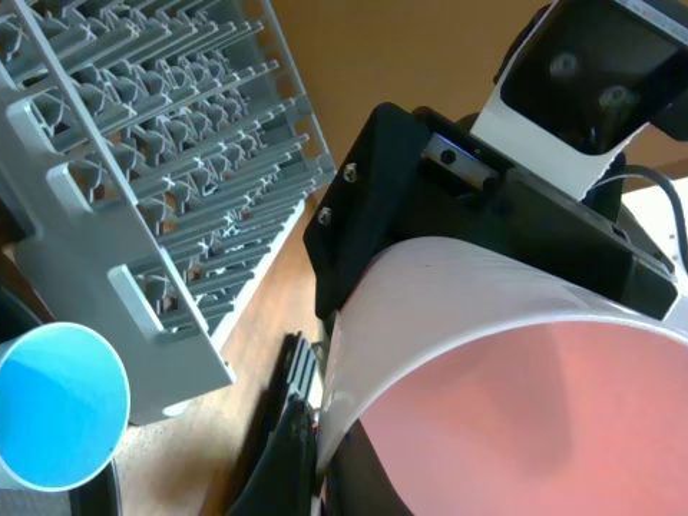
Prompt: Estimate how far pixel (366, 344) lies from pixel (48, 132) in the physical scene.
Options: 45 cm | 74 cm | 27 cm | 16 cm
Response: 27 cm

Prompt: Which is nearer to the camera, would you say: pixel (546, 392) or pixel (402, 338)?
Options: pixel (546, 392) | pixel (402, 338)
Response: pixel (402, 338)

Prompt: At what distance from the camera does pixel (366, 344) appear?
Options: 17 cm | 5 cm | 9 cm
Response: 9 cm

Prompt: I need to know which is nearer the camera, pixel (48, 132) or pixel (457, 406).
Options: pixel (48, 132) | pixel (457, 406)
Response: pixel (457, 406)

